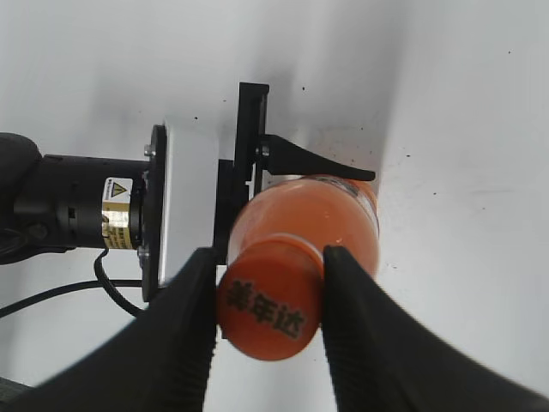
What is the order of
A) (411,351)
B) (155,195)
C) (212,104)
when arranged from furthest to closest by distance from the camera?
1. (212,104)
2. (155,195)
3. (411,351)

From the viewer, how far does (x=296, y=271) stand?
0.105m

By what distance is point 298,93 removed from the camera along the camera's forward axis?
0.343 metres

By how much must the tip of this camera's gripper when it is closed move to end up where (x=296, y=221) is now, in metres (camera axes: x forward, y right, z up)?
(0.015, 0.008, 0.016)

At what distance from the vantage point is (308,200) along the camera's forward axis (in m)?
0.150

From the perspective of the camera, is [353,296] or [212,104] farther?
[212,104]

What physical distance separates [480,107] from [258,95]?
0.566ft

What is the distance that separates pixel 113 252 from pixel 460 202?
0.304m

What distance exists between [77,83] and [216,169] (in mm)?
277

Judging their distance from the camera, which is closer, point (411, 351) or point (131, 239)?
point (411, 351)

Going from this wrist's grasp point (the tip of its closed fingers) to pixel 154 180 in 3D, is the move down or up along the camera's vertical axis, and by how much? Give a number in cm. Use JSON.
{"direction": "up", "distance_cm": 2.9}

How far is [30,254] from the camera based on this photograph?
0.247 metres

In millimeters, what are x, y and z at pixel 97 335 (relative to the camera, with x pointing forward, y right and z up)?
(410, -173, -140)

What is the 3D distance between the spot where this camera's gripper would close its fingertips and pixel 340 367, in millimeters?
33

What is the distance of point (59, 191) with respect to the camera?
0.764 feet

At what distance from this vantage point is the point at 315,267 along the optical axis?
0.109m

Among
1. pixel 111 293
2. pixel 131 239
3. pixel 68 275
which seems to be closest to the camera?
pixel 131 239

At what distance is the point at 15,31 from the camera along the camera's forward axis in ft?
1.302

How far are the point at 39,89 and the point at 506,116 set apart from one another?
0.402 metres

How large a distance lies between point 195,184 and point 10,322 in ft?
1.240

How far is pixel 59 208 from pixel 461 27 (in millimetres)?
294

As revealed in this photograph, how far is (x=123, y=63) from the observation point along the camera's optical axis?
37.5 cm

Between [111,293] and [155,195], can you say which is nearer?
[155,195]

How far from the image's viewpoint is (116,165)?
0.246 m

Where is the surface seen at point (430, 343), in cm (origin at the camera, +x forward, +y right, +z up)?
(7.3, 2.7, -2.7)

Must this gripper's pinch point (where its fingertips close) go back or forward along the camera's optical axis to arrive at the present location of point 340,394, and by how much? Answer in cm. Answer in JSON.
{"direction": "back", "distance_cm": 2.3}

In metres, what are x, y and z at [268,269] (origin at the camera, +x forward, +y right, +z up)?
(0.104, -0.002, -0.020)
